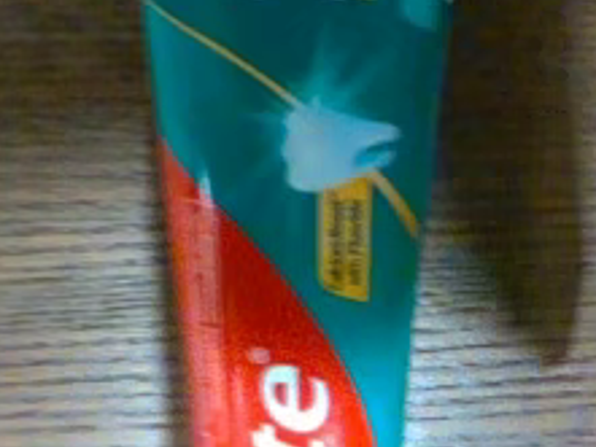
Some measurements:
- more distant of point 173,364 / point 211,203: point 173,364
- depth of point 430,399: 11.4 centimetres
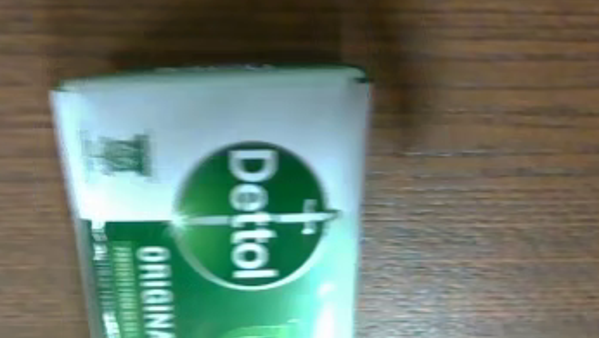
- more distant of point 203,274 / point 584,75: point 584,75
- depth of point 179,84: 9.7 centimetres
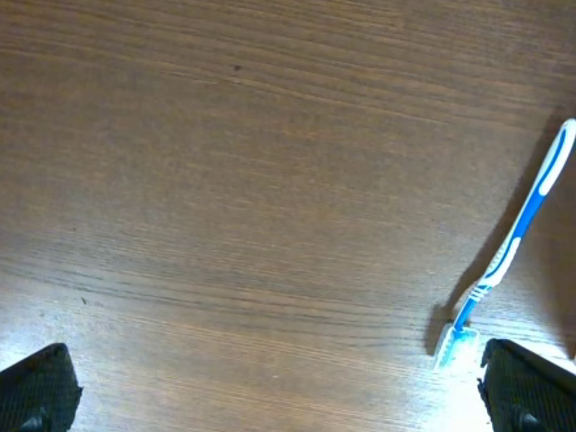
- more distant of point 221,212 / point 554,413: point 221,212
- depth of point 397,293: 30.5 centimetres
